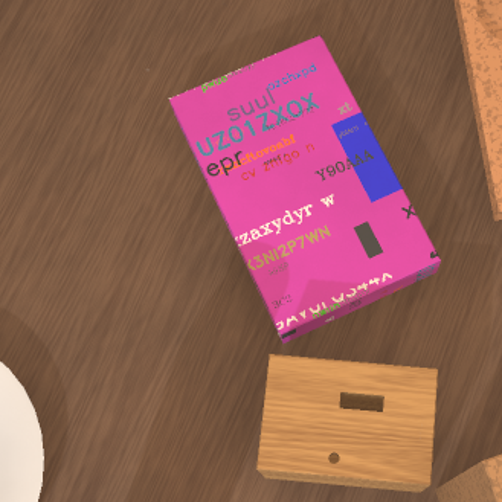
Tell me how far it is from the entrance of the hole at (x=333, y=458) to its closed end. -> approx. 0.9cm
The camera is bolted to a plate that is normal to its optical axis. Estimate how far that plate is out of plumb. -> approx. 71 degrees
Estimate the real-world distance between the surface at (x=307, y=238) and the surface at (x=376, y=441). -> approx. 12.0cm
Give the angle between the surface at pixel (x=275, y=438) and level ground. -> approx. 0 degrees
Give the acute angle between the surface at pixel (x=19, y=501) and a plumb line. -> approx. 66 degrees
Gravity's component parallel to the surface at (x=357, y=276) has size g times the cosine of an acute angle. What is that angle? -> approx. 90 degrees
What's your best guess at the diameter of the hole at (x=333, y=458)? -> approx. 0.5cm
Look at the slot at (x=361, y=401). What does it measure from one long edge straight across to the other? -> approx. 0.8cm
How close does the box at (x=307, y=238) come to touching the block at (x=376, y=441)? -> approx. 1.7cm
